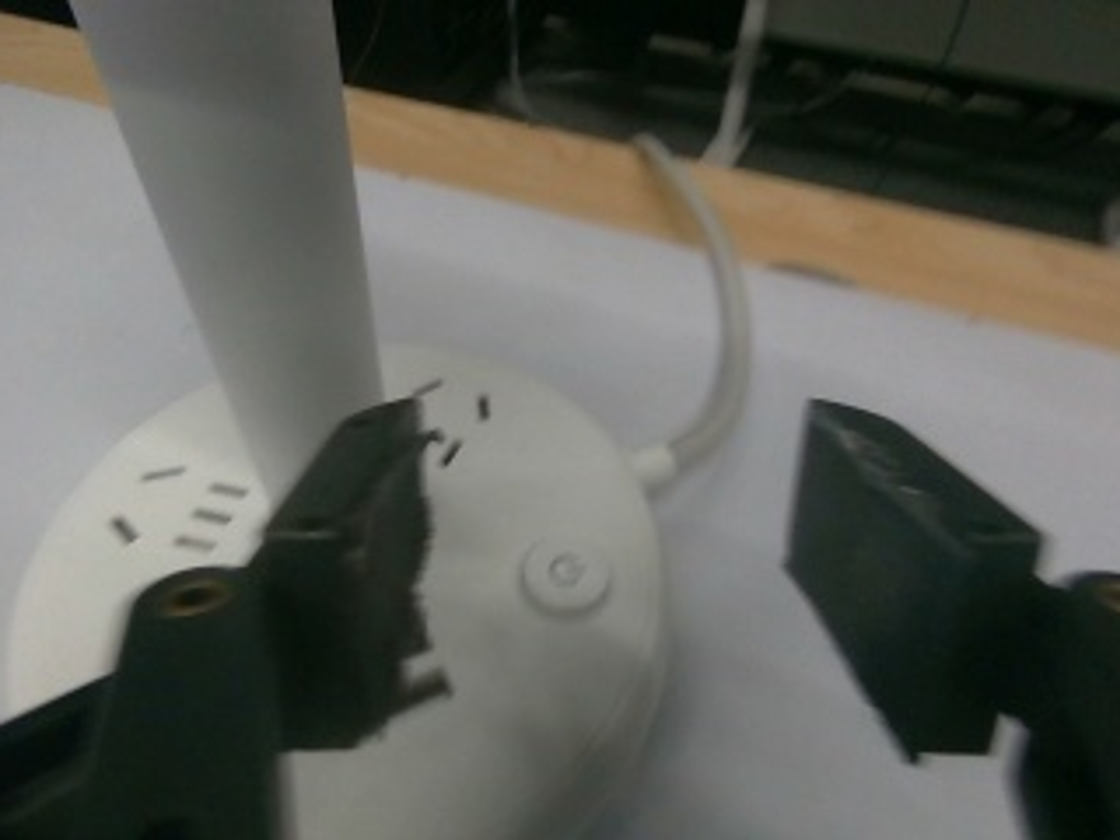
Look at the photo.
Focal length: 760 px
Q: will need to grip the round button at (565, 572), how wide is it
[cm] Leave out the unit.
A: 1.5
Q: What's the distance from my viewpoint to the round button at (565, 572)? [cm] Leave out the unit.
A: 13.5
